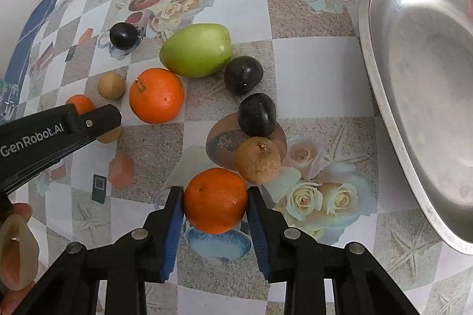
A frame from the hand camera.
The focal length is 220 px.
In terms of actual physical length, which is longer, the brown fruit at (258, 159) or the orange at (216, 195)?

orange

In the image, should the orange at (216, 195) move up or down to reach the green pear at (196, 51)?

up

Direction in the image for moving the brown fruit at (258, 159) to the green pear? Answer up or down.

up

